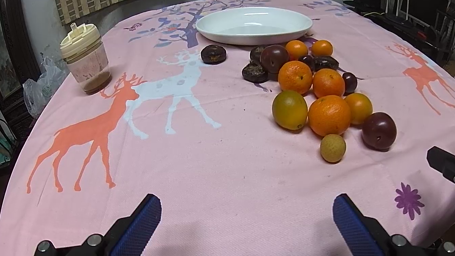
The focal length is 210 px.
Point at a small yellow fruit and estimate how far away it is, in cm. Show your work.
Position in the image: (333, 143)
Edge pixels: (330, 162), (335, 133)
Span in pixels = √((335 - 330)² + (162 - 133)²) = 29 px
Physical span ≈ 2.6 cm
Distance = focal length × physical span / span in pixels = 210 × 2.6 / 29 = 18.8 cm
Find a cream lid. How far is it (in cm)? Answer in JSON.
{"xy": [83, 36], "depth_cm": 23.6}
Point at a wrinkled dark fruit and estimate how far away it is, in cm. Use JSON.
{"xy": [378, 128], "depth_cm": 17.4}
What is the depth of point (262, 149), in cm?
20.0
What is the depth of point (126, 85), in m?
0.299
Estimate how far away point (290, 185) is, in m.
0.166
